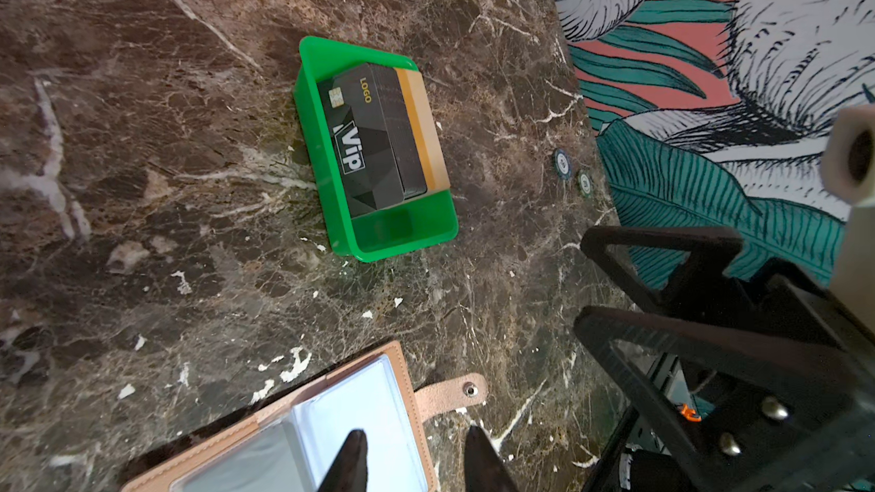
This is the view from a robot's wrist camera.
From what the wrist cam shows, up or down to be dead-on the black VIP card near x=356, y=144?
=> Up.
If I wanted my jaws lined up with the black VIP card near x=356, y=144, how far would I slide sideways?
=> Left by 0.034 metres.
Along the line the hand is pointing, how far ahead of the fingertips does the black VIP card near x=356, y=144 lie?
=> Approximately 0.171 metres.
